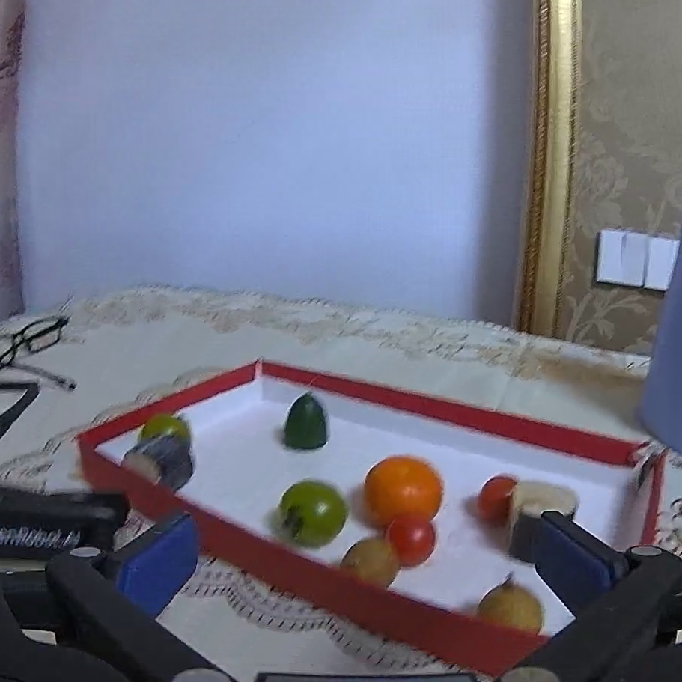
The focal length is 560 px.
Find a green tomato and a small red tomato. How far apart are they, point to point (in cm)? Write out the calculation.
Green tomato: pixel (312, 512), depth ≈ 27.1 cm
Small red tomato: pixel (412, 532), depth ≈ 26.6 cm
Difference in the image plane ≈ 5.0 cm
Depth difference = 27.1 - 26.6 = 0.5 cm
Distance = sqrt(difference in the image plane^2 + depth difference^2) = sqrt(5.0^2 + 0.5^2) = 5.0 cm
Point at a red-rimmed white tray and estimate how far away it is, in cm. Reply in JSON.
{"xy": [233, 414], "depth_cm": 43.5}
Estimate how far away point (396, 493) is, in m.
0.289
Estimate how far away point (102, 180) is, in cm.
113.6
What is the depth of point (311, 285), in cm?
111.2
